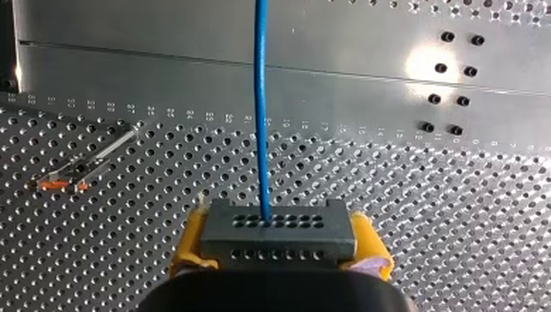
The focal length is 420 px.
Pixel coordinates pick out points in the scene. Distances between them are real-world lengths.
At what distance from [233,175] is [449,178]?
23.5cm

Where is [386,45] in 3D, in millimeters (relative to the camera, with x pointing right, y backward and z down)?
(109, -422, -108)

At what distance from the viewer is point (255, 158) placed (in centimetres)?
45.4

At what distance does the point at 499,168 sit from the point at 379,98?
155 millimetres

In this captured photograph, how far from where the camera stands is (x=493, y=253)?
489mm

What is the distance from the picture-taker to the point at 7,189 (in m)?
0.459

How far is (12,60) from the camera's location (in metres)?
0.417

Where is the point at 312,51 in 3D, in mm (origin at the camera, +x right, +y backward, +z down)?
(37, -423, -103)

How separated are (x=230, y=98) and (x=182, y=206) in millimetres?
133

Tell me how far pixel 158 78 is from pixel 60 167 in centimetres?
14.5

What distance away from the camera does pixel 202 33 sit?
41.7 cm

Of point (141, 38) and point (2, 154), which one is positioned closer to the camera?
point (141, 38)

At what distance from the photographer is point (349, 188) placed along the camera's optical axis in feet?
1.532

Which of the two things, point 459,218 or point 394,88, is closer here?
point 394,88

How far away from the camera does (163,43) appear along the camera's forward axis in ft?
1.374

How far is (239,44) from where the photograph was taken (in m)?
0.420

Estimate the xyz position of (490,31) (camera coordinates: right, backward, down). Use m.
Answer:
(0.210, -0.420, -0.121)

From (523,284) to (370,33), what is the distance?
34.7 centimetres

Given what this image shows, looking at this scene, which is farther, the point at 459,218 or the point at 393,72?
the point at 459,218

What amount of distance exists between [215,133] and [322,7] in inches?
6.46

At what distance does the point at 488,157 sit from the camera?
1.497 ft
